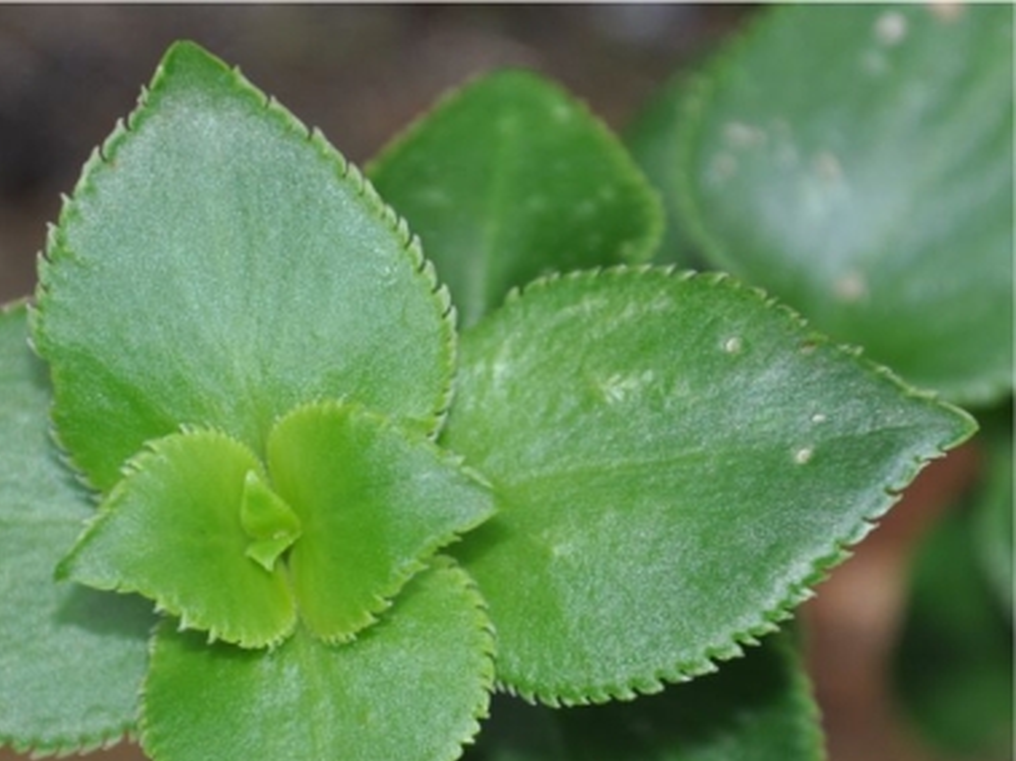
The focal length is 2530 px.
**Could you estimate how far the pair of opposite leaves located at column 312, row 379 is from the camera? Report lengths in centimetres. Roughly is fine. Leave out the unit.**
18

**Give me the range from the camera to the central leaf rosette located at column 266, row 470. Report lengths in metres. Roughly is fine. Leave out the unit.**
0.18

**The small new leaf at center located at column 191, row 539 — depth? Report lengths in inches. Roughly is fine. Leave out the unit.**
7

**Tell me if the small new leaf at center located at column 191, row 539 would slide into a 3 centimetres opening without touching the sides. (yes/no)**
yes

